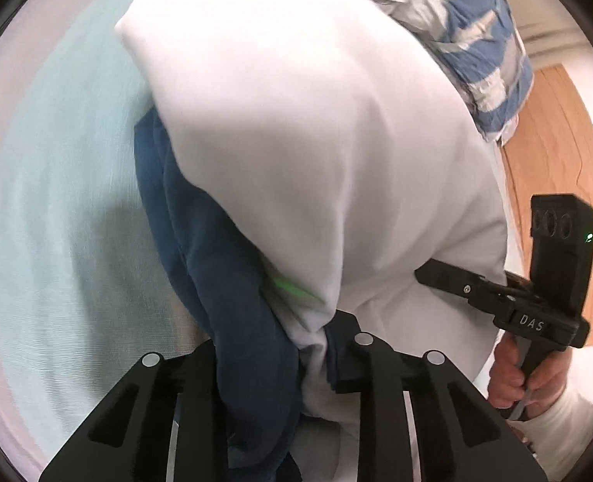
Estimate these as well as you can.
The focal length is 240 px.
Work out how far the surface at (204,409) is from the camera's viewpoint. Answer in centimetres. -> Estimated at 5.0 cm.
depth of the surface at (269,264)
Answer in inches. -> The depth is 3.2 in.
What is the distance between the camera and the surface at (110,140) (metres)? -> 0.092 m from the camera.
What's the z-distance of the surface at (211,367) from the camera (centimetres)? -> I'd say 6.7 cm.
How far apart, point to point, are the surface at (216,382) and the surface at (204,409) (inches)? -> ~0.5 in
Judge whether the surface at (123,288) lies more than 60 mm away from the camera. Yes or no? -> yes
